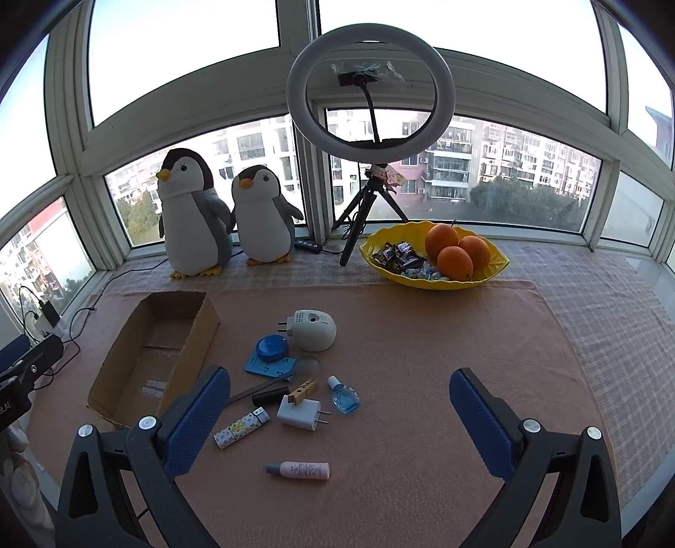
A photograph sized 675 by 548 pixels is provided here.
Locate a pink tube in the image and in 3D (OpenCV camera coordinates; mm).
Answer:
(301, 470), at (-41, 195, 236)

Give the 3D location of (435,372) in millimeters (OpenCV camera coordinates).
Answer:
(137, 113, 339)

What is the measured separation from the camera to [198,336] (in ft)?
1.174

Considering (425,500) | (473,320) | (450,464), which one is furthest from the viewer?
(473,320)

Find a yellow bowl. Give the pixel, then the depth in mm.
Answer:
(493, 273), 456 mm

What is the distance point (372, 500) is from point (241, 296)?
1.377ft

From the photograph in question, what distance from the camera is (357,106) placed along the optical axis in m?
0.430

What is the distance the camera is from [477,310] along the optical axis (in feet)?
1.375

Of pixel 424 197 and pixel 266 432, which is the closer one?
pixel 266 432

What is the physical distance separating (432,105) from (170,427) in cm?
58.5

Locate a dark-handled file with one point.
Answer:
[257,392]

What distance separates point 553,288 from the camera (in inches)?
17.45

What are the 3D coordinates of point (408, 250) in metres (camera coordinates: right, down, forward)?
(0.142, -0.087, 0.516)

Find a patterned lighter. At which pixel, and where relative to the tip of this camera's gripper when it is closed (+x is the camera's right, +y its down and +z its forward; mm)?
[241,428], offset (-125, 137, 153)

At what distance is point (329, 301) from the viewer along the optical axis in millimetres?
466

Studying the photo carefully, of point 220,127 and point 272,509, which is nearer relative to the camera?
point 272,509

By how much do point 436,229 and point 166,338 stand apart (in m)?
0.578

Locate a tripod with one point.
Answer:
[371, 92]

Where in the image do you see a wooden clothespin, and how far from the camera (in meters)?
(303, 389), 0.307 meters

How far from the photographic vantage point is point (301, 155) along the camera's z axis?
0.488 m

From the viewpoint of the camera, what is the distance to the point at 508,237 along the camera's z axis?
1.951 ft

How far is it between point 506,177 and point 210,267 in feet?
2.554

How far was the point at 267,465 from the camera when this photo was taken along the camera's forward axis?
0.803ft
